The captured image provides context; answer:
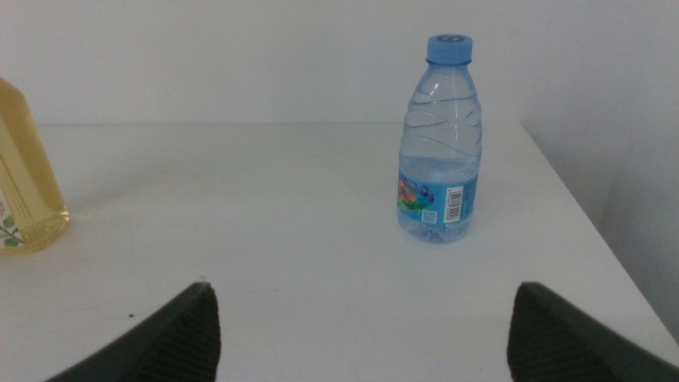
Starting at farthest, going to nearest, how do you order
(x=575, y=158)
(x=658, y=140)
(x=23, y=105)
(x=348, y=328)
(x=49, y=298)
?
(x=575, y=158) > (x=658, y=140) > (x=23, y=105) > (x=49, y=298) > (x=348, y=328)

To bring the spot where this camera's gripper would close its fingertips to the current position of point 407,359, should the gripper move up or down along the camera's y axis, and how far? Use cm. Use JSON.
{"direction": "down", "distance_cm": 7.2}

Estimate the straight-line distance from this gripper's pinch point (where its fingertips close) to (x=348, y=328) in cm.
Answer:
21.6

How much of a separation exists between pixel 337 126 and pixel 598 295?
37.4 cm

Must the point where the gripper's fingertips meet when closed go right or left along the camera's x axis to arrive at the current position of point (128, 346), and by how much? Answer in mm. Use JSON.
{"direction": "left", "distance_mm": 44}

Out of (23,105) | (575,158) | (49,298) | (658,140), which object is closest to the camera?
(49,298)

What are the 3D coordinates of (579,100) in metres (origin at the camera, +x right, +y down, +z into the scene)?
(0.309, -0.117, 0.603)

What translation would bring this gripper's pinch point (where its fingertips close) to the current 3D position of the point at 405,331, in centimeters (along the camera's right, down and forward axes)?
(4.2, 6.0, 20.4)

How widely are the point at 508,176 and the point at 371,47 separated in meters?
0.220

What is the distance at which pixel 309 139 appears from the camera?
1.963 ft

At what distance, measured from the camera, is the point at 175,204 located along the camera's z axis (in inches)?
18.46

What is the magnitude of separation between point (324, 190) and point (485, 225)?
0.159 meters

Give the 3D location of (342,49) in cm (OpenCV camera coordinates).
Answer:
(1.2, -17.4, 57.6)

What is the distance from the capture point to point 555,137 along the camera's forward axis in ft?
2.070

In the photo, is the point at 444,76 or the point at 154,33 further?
the point at 154,33

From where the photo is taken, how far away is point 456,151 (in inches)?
14.12

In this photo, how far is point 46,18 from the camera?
567mm

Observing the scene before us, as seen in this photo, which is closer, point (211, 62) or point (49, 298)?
point (49, 298)

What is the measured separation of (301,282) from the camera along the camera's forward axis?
14.40 inches

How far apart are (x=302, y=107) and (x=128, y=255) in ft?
0.990

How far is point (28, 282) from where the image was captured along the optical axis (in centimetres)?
37.3

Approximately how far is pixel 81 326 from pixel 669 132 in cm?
59.9

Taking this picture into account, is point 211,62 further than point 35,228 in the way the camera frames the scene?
Yes

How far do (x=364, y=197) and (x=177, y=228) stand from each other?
0.178m

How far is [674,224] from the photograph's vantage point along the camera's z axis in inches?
20.25

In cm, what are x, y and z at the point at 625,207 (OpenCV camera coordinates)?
(37.7, 1.7, 62.0)

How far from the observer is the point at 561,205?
45.6 centimetres
